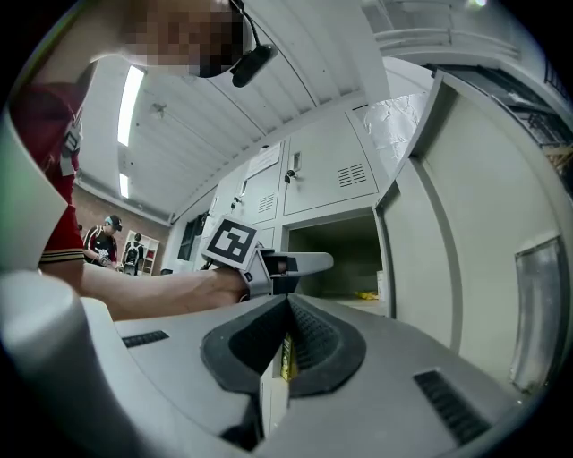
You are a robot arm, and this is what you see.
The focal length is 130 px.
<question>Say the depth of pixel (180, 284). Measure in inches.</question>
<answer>5.2 in</answer>
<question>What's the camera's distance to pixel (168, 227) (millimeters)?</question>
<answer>3754 mm</answer>
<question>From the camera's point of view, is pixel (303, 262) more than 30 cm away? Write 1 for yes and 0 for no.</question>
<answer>0</answer>
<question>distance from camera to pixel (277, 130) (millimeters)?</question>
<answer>1507 mm</answer>
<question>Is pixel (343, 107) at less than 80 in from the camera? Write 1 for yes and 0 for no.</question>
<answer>1</answer>
